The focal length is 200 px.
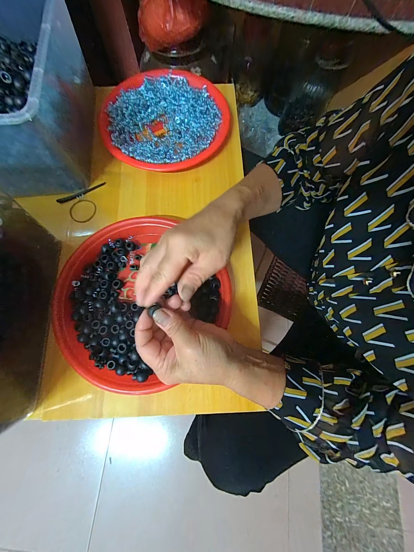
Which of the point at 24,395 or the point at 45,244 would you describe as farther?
the point at 45,244

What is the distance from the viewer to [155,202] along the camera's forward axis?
14.74 inches

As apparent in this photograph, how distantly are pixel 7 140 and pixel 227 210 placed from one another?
0.889 ft

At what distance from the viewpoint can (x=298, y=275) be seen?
0.500 m

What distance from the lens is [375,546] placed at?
2.018 ft

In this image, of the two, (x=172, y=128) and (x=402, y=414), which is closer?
(x=402, y=414)

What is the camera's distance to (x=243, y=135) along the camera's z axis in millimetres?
825

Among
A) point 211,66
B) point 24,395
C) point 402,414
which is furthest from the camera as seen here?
point 211,66

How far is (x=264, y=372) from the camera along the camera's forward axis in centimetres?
22.5

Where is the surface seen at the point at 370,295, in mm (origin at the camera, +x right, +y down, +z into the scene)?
(178, 22, 220)

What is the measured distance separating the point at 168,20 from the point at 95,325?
86.3 cm

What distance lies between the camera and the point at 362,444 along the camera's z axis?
8.52 inches

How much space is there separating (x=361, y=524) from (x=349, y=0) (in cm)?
134.5

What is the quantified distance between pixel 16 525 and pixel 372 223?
1498mm

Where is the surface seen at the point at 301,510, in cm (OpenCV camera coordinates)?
(35.4, 88.1, 75.8)

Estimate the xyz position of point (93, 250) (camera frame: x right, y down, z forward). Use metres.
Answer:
(-0.170, -0.038, 0.303)

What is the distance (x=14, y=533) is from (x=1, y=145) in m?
1.349

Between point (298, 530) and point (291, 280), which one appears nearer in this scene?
point (291, 280)

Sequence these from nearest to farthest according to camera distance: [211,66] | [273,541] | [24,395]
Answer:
[24,395]
[273,541]
[211,66]

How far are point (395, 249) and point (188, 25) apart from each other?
899 millimetres

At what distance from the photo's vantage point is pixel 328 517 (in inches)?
25.23

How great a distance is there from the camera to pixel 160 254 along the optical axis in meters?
0.207

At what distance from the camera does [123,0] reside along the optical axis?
643 millimetres
